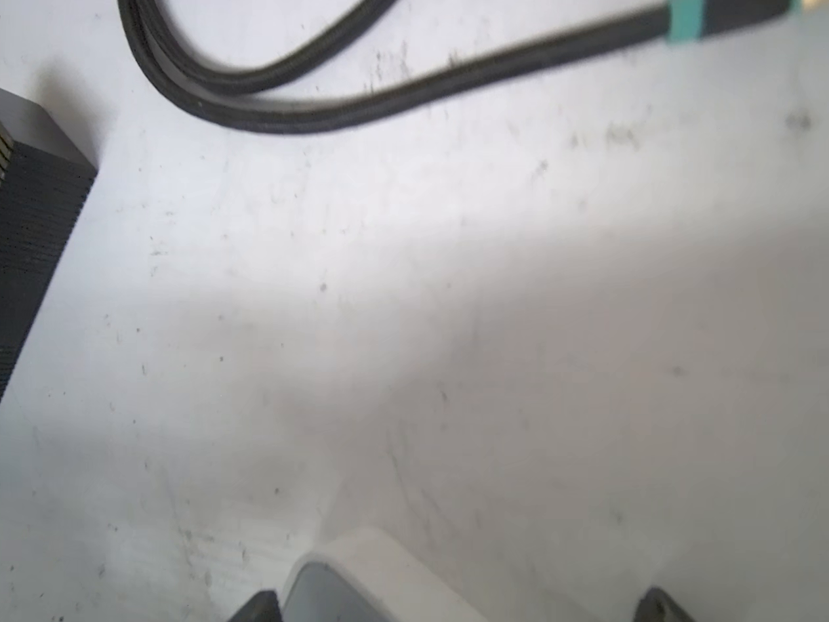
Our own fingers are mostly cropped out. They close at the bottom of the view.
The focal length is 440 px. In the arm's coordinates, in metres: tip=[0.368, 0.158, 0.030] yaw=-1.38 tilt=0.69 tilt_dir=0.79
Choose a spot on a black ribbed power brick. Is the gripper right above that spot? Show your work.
Black ribbed power brick: at (14, 176)
Going straight down, the gripper lands at: (489, 579)
Gap right in the image: about -0.188 m
Gap up in the image: about 0.125 m
Image right, in the arm's axes = (cos(yaw), sin(yaw)) = (cos(-1.38), sin(-1.38)) = (0.190, -0.982)
Image up, in the arm's axes = (-sin(yaw), cos(yaw)) = (0.982, 0.190)
Move = gap right * image right + gap up * image up = -0.188 * (0.190, -0.982) + 0.125 * (0.982, 0.190) = (0.087, 0.208) m
Goal = tip + move = (0.368, 0.158) + (0.087, 0.208) = (0.455, 0.366) m
Distance to move = sqrt(0.087^2 + 0.208^2) = 0.225 m
Lined up (within 0.02 m)? 0.225 >= 0.02, so no
